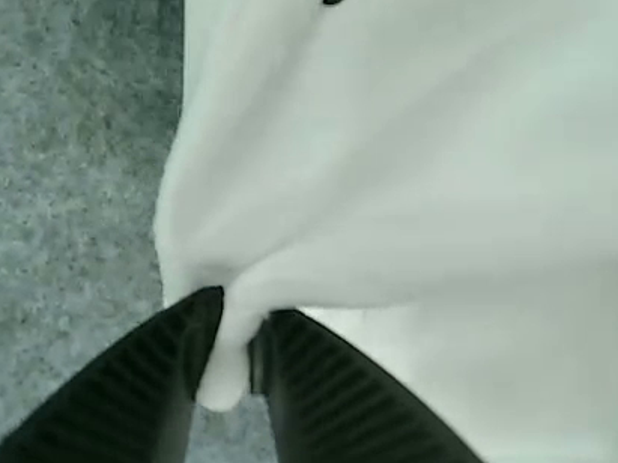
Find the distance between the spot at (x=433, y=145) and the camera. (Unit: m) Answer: 0.132 meters.
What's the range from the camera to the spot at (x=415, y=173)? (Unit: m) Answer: 0.133 meters.
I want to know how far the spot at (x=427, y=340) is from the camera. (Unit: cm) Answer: 15.1 centimeters.
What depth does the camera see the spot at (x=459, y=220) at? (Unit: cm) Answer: 13.6 centimeters.
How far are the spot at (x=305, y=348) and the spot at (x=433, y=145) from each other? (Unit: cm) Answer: 4.7 centimeters.
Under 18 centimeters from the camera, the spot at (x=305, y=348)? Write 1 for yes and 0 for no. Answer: 1
